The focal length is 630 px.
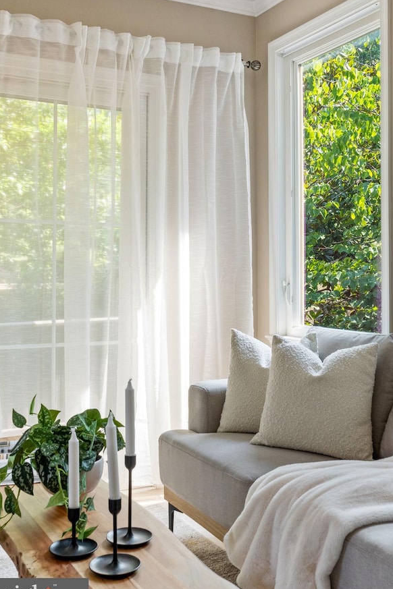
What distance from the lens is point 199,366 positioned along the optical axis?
3.68 meters

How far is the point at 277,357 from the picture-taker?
2.58 metres

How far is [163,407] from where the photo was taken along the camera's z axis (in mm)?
3493

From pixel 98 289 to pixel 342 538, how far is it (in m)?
2.07

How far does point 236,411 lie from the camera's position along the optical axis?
2748mm

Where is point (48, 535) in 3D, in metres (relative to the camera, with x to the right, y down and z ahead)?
(-0.38, 0.61, 1.61)

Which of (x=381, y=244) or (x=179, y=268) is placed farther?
(x=179, y=268)

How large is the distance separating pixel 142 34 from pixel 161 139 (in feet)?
2.08

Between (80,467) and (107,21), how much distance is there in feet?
8.72

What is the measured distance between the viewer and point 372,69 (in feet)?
10.3

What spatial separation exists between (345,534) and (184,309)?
206 centimetres

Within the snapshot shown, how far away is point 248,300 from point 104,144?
4.02ft

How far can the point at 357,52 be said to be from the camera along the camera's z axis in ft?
10.7

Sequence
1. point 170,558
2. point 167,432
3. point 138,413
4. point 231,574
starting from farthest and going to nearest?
point 138,413 → point 167,432 → point 231,574 → point 170,558

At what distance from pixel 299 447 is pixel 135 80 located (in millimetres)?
2172

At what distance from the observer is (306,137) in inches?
144

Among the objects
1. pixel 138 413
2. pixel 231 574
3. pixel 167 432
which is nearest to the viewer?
pixel 231 574

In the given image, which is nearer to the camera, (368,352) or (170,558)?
(170,558)

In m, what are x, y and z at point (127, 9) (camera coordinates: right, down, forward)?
(-0.39, -1.61, 3.54)

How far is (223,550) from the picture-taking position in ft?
8.71

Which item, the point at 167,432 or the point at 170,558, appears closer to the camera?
the point at 170,558

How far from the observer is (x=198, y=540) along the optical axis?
9.04 ft

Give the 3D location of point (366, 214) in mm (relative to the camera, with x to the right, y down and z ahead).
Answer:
(865, -406, 3204)
